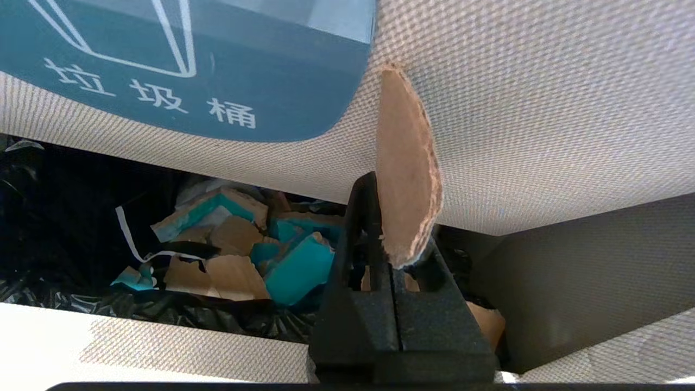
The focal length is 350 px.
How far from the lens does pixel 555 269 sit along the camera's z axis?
20.5 cm

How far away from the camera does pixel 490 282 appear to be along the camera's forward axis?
260 millimetres

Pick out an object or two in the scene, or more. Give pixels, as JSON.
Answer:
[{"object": "scrap", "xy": [406, 173]}, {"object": "blue badge", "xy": [179, 71]}]

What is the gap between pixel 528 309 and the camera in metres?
0.22
